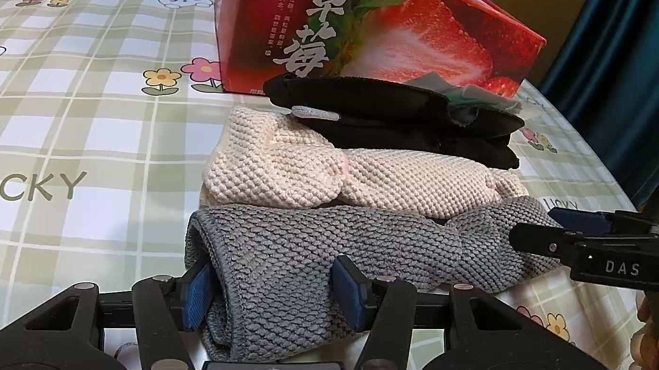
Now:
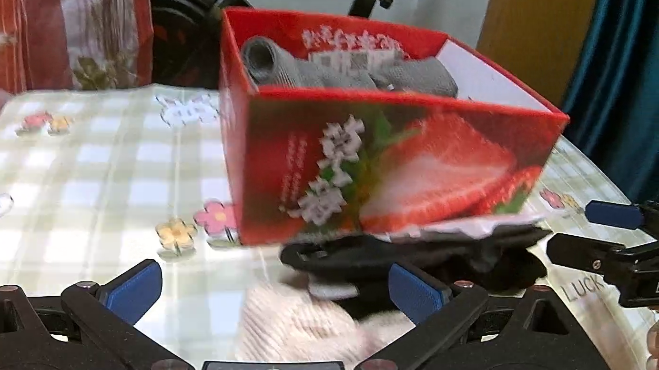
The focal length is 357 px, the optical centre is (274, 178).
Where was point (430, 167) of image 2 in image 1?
[409, 43]
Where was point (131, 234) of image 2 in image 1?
[118, 73]
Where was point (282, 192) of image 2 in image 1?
[271, 33]
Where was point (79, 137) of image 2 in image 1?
[77, 8]
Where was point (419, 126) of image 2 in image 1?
out of view
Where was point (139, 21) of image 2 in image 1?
out of view
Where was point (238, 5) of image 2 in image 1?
out of view
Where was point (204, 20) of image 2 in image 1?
out of view
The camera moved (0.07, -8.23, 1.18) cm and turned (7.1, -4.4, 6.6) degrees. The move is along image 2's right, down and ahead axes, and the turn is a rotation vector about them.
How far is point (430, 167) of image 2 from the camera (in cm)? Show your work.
Same point in image 1: (409, 43)
Lens distortion: too large to triangulate
Depth by eye ≈ 25.2 cm
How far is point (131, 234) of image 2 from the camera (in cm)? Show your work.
Same point in image 1: (118, 73)
Lens distortion: too large to triangulate
Depth by eye ≈ 26.8 cm
